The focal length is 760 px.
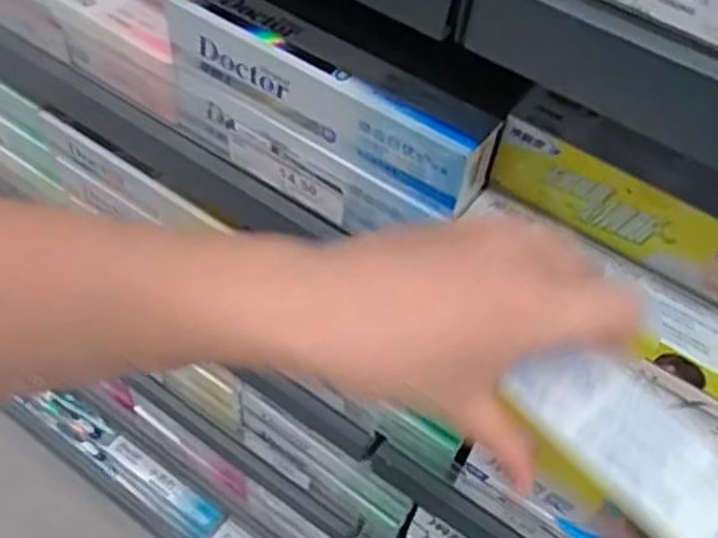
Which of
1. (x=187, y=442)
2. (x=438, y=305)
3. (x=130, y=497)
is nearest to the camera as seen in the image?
(x=438, y=305)

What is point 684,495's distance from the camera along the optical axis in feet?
0.97

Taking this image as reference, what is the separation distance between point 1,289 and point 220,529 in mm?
955

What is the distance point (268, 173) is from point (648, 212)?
9.98 inches

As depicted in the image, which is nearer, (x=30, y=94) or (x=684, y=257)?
(x=684, y=257)

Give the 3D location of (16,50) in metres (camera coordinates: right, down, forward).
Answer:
(-0.291, -0.186, 0.647)

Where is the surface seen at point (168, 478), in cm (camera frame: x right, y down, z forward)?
(-29.9, 33.0, 118.9)

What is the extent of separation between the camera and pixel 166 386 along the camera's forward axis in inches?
37.42

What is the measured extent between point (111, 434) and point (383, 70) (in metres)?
0.99

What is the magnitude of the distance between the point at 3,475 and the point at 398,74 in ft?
4.47

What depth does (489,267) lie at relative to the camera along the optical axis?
296 mm

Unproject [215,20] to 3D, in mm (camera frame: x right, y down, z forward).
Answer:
(-90, -155, 476)

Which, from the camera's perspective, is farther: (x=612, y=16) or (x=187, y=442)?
(x=187, y=442)

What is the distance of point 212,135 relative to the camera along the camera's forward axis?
1.817 ft

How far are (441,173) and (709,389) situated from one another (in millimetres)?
193

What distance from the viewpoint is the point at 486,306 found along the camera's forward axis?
0.30 meters

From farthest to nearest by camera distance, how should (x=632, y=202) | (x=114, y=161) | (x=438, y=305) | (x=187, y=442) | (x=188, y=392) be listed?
(x=187, y=442), (x=188, y=392), (x=114, y=161), (x=632, y=202), (x=438, y=305)

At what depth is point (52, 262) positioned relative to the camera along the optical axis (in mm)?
308

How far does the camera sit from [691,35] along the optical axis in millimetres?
304

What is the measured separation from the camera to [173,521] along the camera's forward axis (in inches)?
47.94

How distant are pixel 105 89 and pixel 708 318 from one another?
1.563 feet

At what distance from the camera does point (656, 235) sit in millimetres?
438

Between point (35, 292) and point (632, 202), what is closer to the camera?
point (35, 292)
